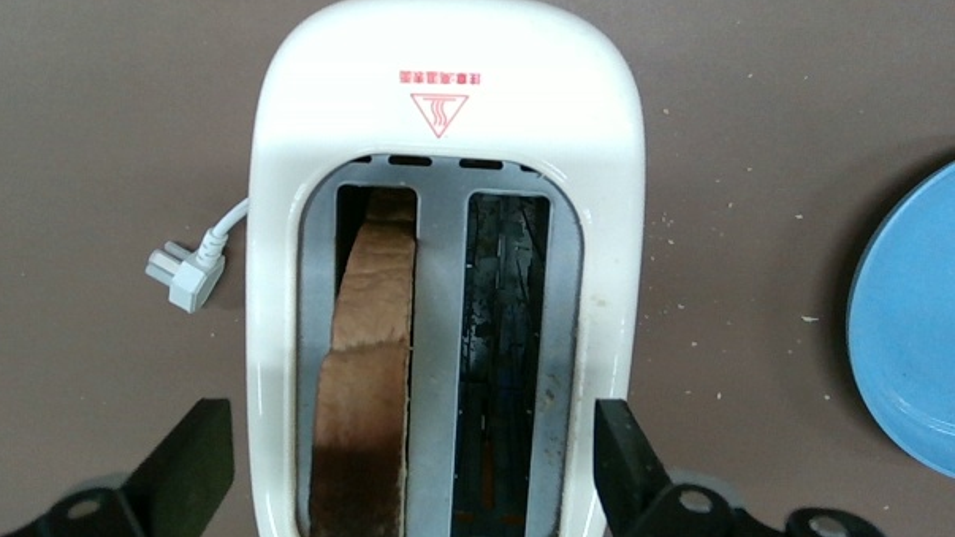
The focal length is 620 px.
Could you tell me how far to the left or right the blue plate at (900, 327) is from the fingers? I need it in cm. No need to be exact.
Right: 26 cm.

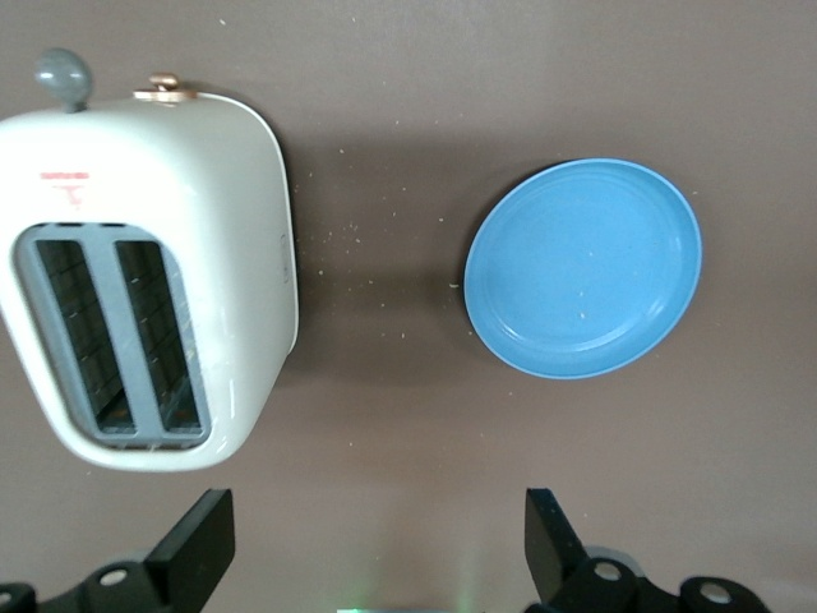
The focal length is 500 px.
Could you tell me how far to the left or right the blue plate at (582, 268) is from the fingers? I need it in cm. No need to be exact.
Right: 16 cm.

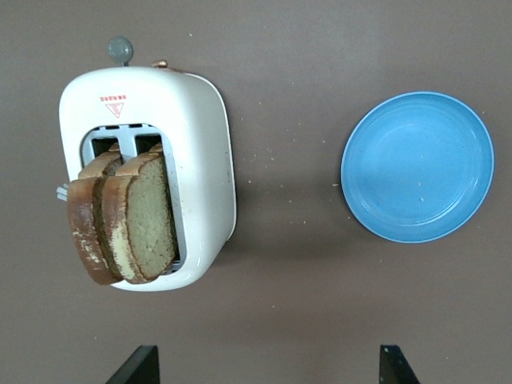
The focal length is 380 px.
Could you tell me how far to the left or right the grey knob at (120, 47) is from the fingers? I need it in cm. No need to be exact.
Left: 15 cm.

